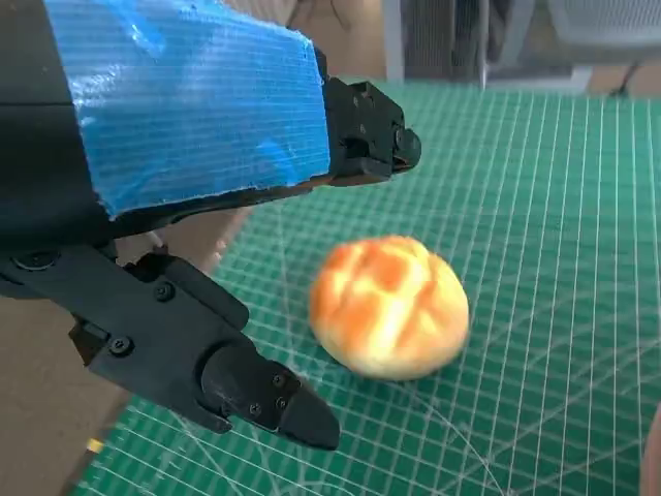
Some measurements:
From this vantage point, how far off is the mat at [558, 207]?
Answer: Approx. 258mm
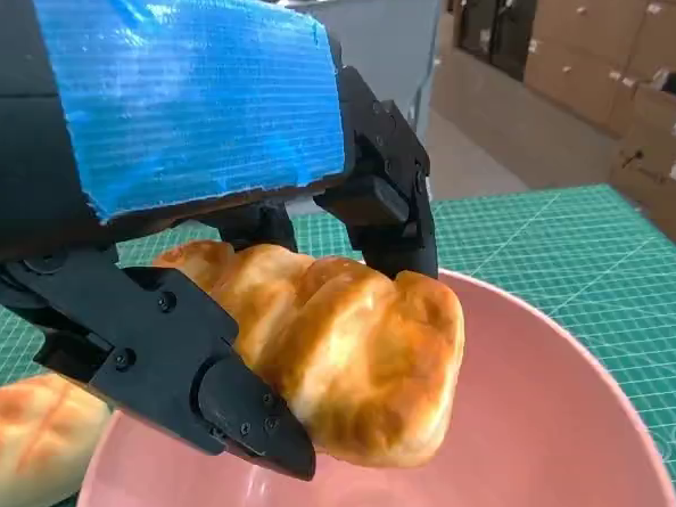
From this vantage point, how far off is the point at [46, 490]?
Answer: Approx. 219mm
